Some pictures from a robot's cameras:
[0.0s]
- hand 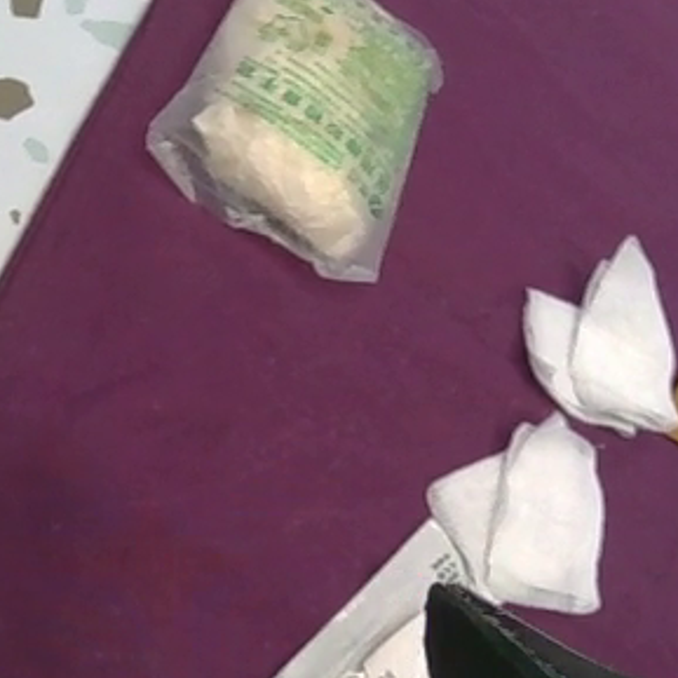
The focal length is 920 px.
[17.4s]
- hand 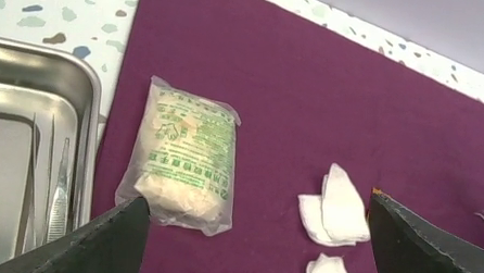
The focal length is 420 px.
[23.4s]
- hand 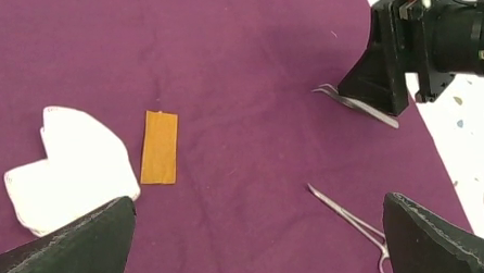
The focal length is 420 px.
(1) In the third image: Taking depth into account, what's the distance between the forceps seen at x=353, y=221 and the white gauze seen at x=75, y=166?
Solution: Best guess: 9.3 in.
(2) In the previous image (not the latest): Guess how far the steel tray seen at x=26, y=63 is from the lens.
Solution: I'd say 11.8 in.
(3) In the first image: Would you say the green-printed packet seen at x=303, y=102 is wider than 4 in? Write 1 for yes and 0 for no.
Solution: 0
